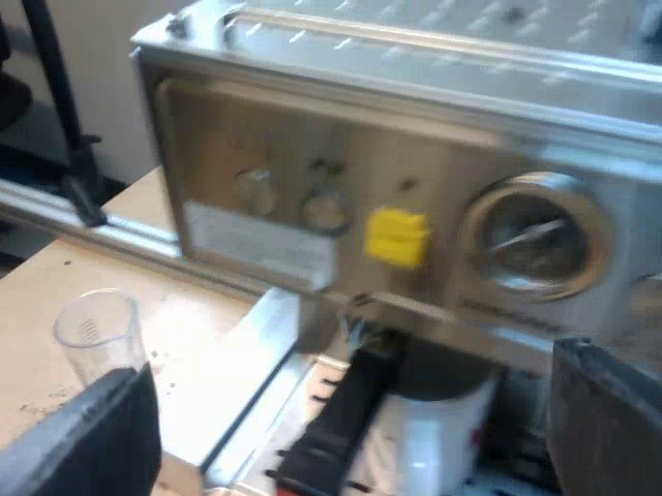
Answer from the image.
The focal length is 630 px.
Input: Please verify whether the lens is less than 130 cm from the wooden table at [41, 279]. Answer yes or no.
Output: Yes.
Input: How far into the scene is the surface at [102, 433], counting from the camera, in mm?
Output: Roughly 89 mm.
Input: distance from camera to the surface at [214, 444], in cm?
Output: Roughly 42.6 cm.
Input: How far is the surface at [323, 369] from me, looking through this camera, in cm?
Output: Roughly 49.1 cm.
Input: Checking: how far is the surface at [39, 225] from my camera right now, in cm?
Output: Roughly 72.4 cm.
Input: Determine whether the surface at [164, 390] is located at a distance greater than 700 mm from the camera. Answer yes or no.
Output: No.
